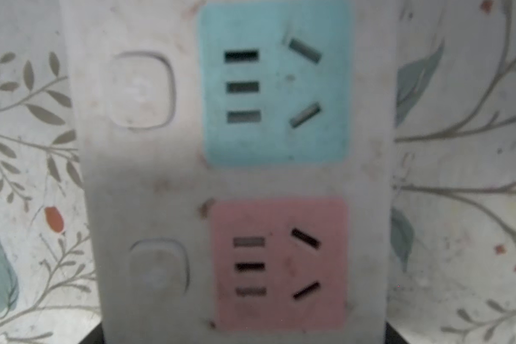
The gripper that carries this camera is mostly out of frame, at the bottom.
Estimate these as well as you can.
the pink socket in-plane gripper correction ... 0.9 cm to the right, then 4.2 cm up
